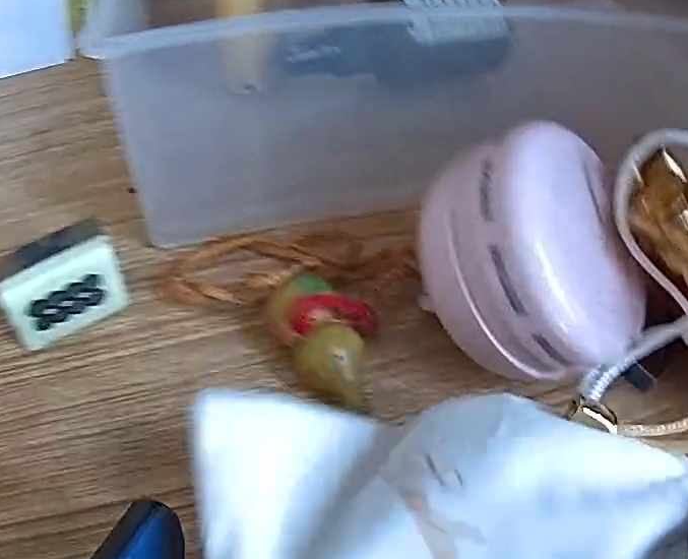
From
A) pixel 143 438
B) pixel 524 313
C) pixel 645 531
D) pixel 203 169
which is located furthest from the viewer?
pixel 203 169

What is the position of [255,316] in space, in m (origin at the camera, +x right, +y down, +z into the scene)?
(-0.025, 0.010, 0.175)

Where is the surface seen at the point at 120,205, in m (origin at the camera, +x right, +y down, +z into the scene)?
(-0.078, -0.026, 0.206)

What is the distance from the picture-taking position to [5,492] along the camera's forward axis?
0.135 meters

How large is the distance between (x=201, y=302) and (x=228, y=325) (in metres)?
0.012

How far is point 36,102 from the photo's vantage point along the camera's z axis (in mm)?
254

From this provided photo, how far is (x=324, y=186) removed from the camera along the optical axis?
0.622 feet

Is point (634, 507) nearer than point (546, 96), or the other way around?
point (634, 507)

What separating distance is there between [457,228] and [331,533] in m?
0.069

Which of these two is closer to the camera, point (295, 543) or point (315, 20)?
point (295, 543)

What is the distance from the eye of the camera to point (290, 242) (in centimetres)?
19.3

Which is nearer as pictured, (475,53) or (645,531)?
(645,531)

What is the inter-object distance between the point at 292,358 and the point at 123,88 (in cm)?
8.3

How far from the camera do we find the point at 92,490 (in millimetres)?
137

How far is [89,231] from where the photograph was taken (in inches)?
6.40

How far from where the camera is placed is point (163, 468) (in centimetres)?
14.3

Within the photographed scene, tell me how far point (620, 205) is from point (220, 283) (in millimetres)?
113

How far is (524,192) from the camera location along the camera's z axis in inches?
4.97

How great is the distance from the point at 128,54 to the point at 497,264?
0.322ft

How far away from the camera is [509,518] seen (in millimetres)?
94

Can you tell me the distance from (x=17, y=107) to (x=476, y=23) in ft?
0.692

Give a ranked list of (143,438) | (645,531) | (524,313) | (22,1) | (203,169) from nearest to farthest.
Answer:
(645,531) < (524,313) < (143,438) < (203,169) < (22,1)

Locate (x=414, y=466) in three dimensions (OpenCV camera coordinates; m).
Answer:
(0.011, 0.031, 0.102)
